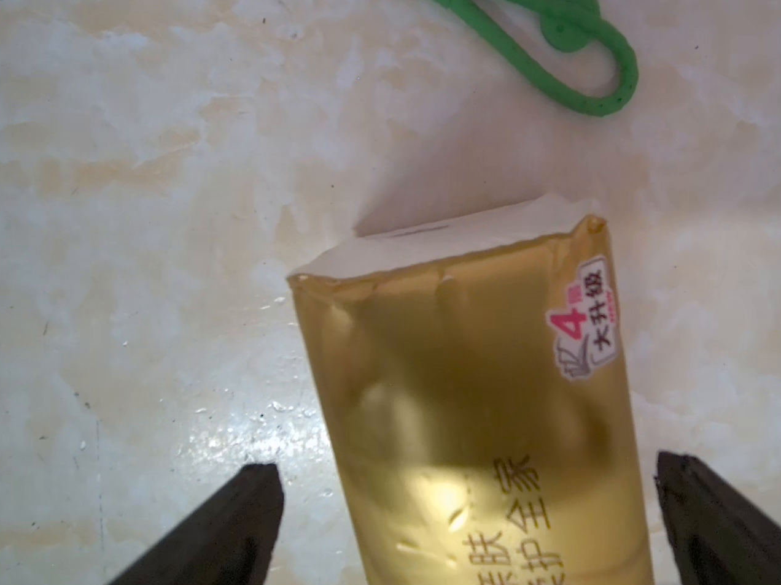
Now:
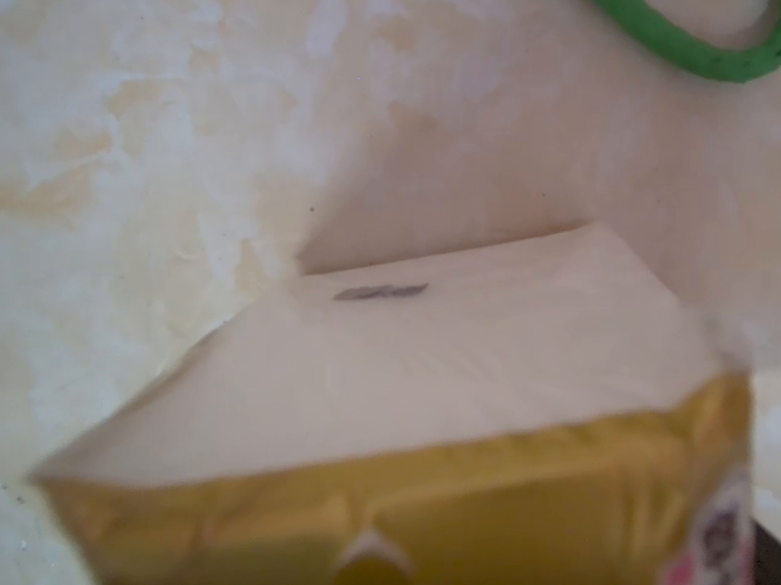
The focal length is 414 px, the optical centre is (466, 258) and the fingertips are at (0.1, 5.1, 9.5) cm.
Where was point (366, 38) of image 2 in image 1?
[374, 79]
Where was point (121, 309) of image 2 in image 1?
[190, 254]
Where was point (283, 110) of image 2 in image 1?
[318, 121]
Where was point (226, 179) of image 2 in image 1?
[276, 164]
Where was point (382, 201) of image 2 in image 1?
[380, 183]
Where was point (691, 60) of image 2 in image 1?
[570, 102]
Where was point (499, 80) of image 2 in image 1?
[457, 109]
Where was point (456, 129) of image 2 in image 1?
[429, 138]
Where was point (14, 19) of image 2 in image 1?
[145, 56]
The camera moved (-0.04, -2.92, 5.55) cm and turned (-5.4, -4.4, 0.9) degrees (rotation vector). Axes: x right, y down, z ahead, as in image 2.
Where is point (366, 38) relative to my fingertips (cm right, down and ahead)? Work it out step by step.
Match in image 1: (374, 79)
Lens distortion: small
Without the rotation = (374, 79) rotated by (5.4, 4.4, -0.9) degrees = (400, 35)
Shift in x = 400 - 366 = 34 px
Pixels from centre = 400 - 466 = -66 px
Depth = (focal length * move right - pixels from centre * move ahead) / shift = (414 * (-0.04) - (-66) * 5.55) / 34 = (-16.56 - (-366.3)) / 34 = 349.74 / 34 = 10.3 cm
Right of the camera ≈ -2.5 cm
Down from the camera ≈ -5.1 cm
Offset = (right, down, depth) - fingertips = (-2.5, -5.1, 10.3) - (0.1, 5.1, 9.5) = (-2.6, -10.2, 0.8) cm
Between the fingers? no
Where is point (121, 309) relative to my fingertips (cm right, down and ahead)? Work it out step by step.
Match in image 1: (190, 254)
Lens distortion: small
Without the rotation = (190, 254) rotated by (5.4, 4.4, -0.9) degrees = (232, 220)
Shift in x = 232 - 121 = 111 px
Pixels from centre = 232 - 466 = -234 px
Depth = (focal length * move right - pixels from centre * move ahead) / shift = (414 * (-0.04) - (-234) * 5.55) / 111 = (-16.56 - (-1298.7)) / 111 = 1282.14 / 111 = 11.6 cm
Right of the camera = (x - centre x) * depth / focal length = (121 - 466) * 11.6 / 414 = -9.7 cm
Down from the camera = (y - centre y) * depth / focal length = (309 - 258) * 11.6 / 414 = 1.4 cm
Offset = (right, down, depth) - fingertips = (-9.7, 1.4, 11.6) - (0.1, 5.1, 9.5) = (-9.8, -3.7, 2.1) cm
Between the fingers? no
